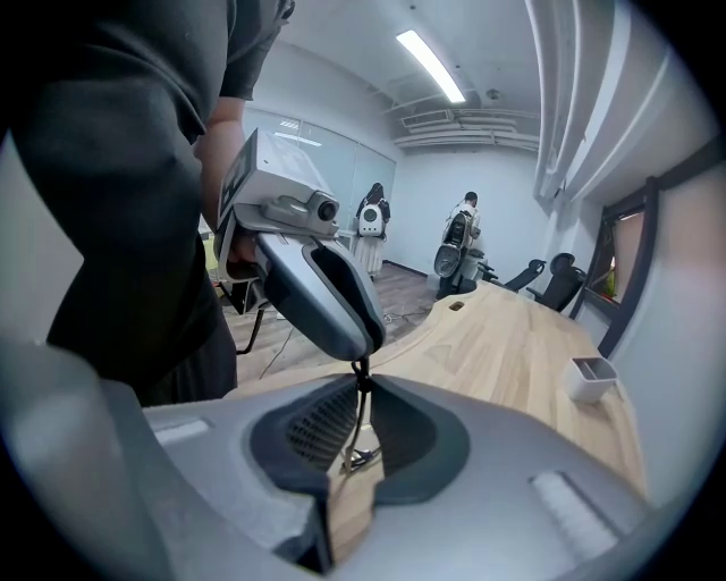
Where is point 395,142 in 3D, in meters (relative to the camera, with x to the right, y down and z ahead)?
(0.663, -3.112, 2.943)

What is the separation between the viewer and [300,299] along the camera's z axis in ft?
0.306

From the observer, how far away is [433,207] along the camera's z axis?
3110mm

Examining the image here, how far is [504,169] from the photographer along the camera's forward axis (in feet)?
6.812

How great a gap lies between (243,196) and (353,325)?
111 millimetres

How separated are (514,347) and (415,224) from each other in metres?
3.518

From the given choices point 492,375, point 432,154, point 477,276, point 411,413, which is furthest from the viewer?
point 432,154

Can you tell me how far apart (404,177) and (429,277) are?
231.8 centimetres

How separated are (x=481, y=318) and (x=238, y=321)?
1.839m

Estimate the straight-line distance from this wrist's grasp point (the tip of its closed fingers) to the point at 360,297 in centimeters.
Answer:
5.3

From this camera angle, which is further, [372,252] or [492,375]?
[372,252]

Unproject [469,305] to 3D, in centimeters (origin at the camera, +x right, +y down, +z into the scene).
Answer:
(41.6, 6.7, 61.5)

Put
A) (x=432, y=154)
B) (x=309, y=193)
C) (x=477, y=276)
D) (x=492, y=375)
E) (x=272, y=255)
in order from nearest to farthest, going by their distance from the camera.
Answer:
(x=272, y=255)
(x=309, y=193)
(x=492, y=375)
(x=477, y=276)
(x=432, y=154)

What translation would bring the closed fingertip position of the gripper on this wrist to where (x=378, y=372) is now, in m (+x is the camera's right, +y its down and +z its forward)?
(0.032, 0.093, 0.173)

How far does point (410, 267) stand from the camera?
378.8 cm

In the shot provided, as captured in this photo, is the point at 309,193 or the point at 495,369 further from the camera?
the point at 495,369

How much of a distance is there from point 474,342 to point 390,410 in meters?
0.425

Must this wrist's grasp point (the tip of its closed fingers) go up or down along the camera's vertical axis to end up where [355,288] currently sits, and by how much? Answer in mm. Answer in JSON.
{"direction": "up", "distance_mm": 53}

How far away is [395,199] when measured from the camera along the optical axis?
3.643 meters

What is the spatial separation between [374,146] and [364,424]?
390.6cm

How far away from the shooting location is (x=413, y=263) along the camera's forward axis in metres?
3.717

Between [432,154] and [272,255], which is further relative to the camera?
[432,154]

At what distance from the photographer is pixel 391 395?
79mm

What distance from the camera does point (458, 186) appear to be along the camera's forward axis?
2.699 meters

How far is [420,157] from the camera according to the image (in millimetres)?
3037

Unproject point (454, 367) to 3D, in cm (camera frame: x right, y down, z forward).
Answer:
(18.3, 15.9, 30.6)

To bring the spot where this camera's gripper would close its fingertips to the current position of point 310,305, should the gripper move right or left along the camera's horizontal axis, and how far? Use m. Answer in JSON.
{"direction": "left", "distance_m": 0.023}
